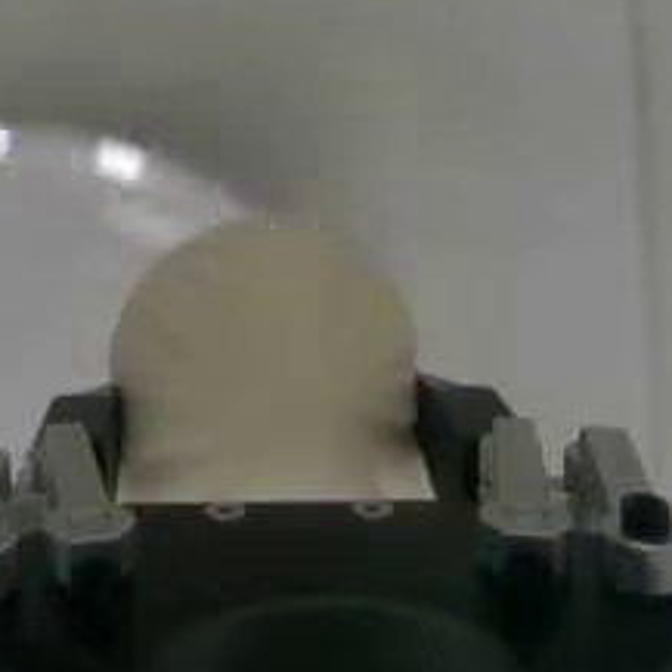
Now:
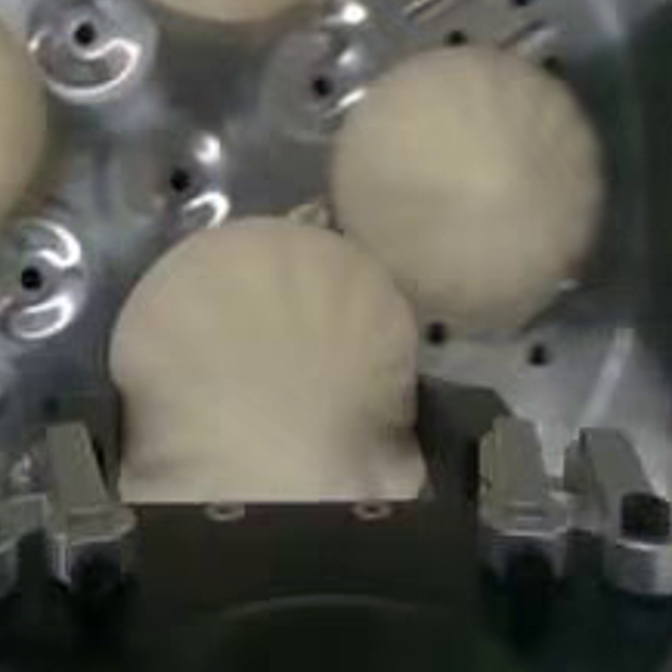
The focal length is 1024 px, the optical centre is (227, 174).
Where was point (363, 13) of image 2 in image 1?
out of view
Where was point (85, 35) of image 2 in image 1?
out of view
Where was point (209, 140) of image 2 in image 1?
out of view
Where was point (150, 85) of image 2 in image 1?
out of view
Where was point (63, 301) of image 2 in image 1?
out of view
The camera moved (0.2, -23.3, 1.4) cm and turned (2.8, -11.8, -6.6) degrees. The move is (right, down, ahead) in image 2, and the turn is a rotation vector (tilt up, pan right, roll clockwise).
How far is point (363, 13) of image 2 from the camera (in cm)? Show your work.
In image 1: out of view, so can't triangulate
Depth ≈ 30.7 cm
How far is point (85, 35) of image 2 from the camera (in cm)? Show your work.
In image 1: out of view, so can't triangulate
Depth ≈ 30.1 cm
